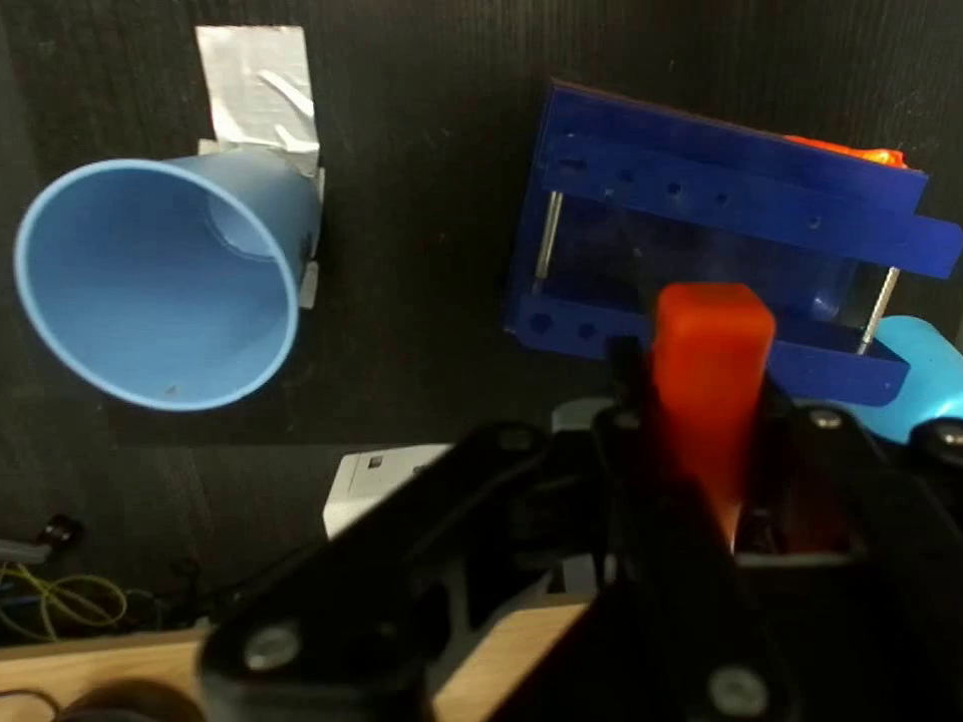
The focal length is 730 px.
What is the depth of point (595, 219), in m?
0.37
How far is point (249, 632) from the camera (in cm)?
8.4
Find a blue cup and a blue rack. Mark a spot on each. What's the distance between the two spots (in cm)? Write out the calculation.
Blue cup: pixel (163, 249), depth ≈ 32.3 cm
Blue rack: pixel (675, 197), depth ≈ 29.9 cm
Difference in the image plane ≈ 22.3 cm
Depth difference = 32.3 - 29.9 = 2.4 cm
Distance = sqrt(difference in the image plane^2 + depth difference^2) = sqrt(22.3^2 + 2.4^2) = 22.4 cm
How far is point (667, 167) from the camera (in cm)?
29.5
